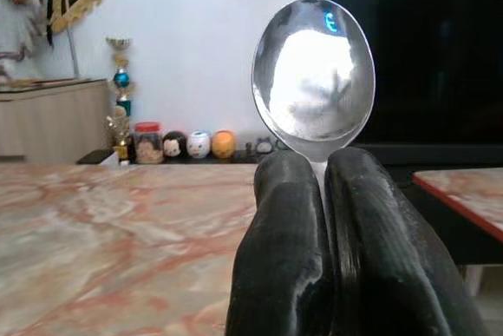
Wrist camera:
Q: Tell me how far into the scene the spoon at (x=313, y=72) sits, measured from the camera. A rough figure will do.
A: 4 in
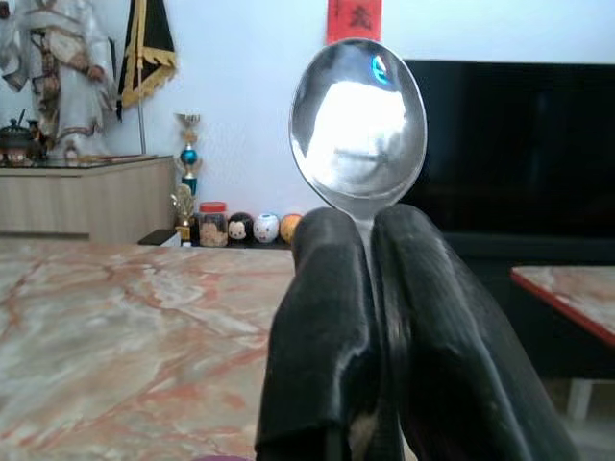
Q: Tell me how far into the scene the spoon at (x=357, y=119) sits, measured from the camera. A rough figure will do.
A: 4 in
